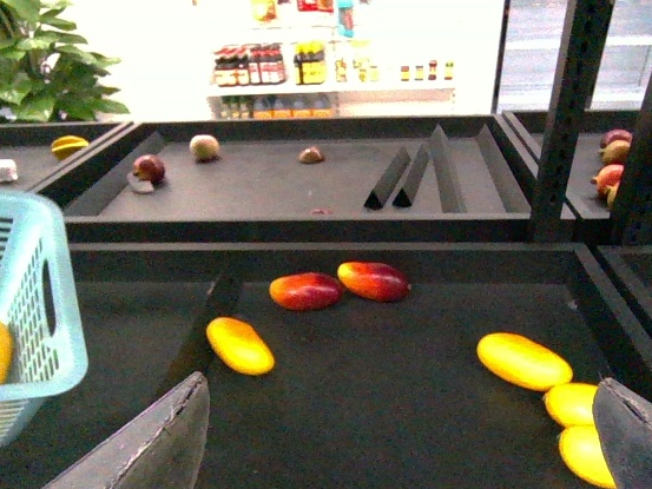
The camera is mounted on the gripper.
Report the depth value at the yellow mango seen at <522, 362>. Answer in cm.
60.8 centimetres
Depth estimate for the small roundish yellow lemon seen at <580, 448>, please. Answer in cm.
50.5 centimetres
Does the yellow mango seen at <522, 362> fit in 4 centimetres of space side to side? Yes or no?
No
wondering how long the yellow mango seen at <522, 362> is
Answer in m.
0.117 metres
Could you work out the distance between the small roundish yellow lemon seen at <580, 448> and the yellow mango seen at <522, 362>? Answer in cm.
13.2 centimetres
